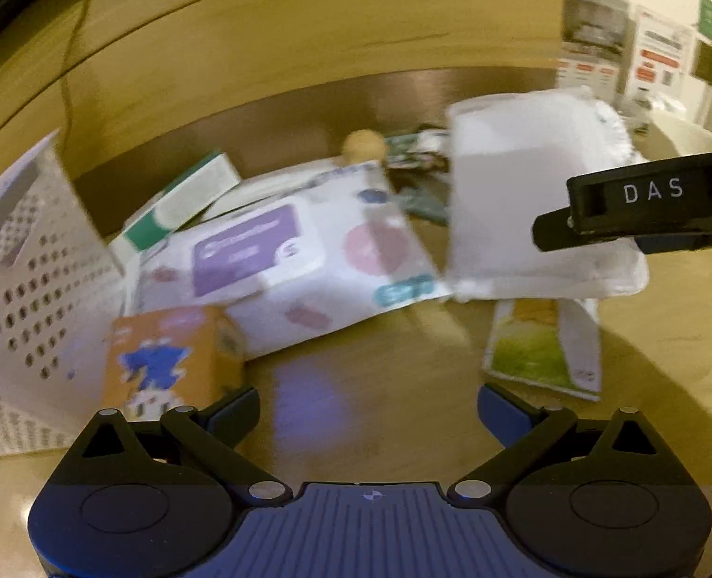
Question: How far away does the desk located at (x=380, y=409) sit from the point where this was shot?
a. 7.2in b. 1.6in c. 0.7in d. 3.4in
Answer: a

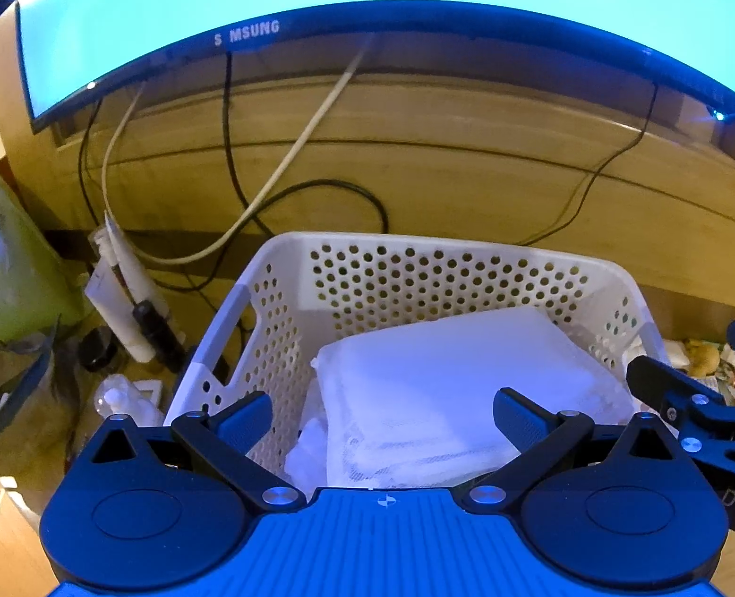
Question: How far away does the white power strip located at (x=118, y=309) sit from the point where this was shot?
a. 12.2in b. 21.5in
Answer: a

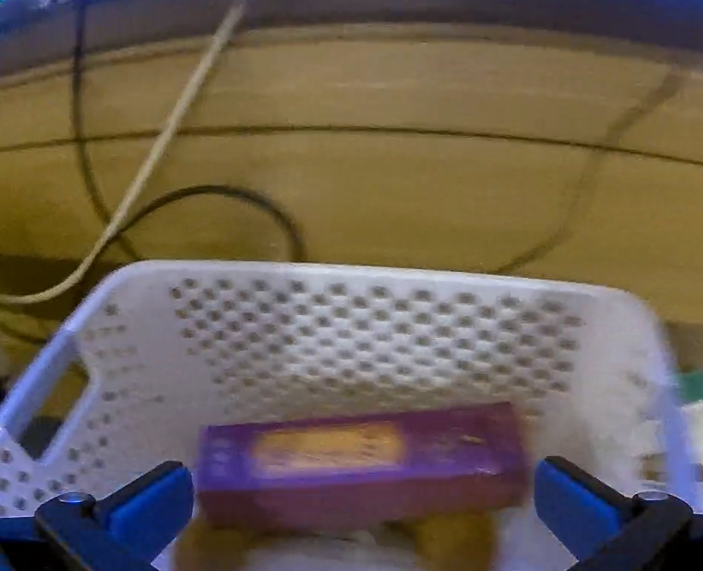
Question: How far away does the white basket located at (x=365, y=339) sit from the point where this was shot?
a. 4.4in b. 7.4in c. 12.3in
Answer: c

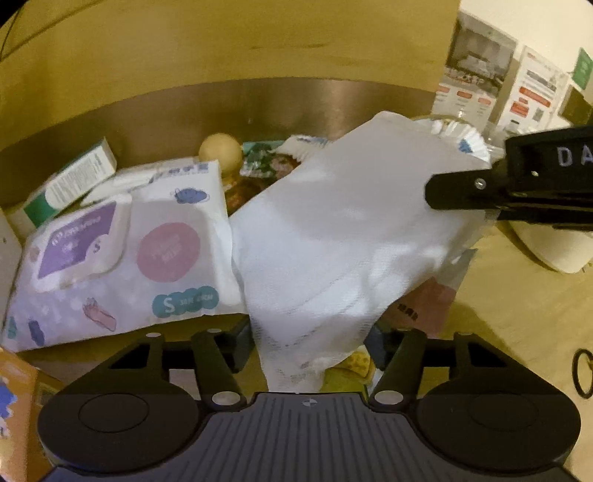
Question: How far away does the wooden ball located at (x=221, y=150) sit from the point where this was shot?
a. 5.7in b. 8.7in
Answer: b

